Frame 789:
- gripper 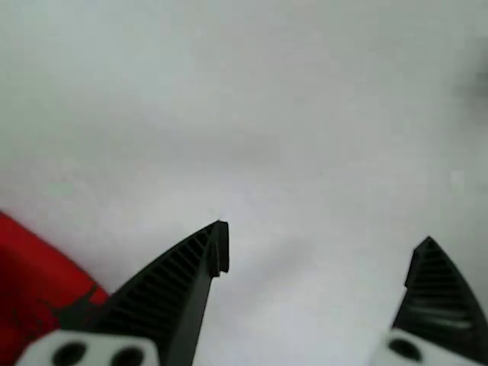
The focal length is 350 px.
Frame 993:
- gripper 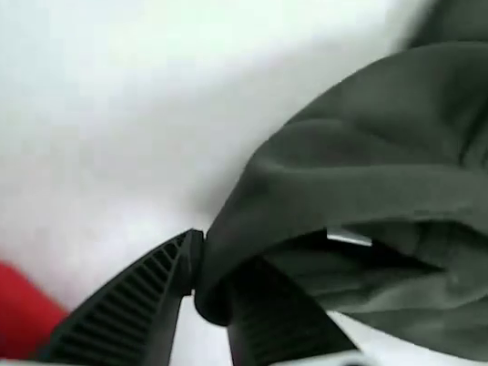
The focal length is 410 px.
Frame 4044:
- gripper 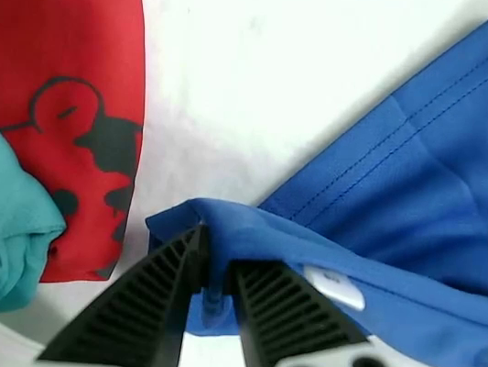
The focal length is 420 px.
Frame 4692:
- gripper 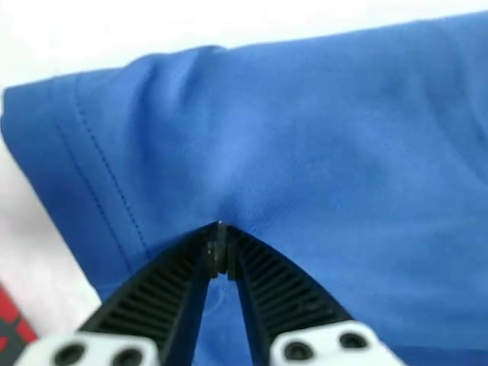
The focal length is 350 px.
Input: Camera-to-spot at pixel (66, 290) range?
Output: Close to 13.1 cm.
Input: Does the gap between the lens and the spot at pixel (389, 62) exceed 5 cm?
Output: yes
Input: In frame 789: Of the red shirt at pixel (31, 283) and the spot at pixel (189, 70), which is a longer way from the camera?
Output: That's the red shirt at pixel (31, 283).
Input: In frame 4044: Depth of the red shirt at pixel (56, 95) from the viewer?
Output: Maybe 14.4 cm.
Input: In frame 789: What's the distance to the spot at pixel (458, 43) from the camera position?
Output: Roughly 13.7 cm from the viewpoint.
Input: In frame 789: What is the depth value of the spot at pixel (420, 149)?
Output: Close to 15.9 cm.
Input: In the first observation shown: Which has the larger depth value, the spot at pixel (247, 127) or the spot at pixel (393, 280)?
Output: It's the spot at pixel (393, 280).
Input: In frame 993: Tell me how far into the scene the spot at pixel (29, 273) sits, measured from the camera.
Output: The spot at pixel (29, 273) sits about 17.1 cm away.
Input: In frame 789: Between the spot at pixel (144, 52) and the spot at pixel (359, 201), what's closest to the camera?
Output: The spot at pixel (144, 52) is closer to the camera.
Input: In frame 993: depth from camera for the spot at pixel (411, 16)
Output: Roughly 13.9 cm.
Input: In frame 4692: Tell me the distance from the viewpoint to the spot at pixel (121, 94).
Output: Maybe 9.7 cm.
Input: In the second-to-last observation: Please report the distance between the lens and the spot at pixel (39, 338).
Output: Estimated at 16.9 cm.
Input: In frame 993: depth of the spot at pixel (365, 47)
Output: The spot at pixel (365, 47) sits about 14.1 cm away.
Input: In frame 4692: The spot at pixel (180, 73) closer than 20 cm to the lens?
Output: yes
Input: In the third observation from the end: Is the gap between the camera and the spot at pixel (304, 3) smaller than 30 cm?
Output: yes
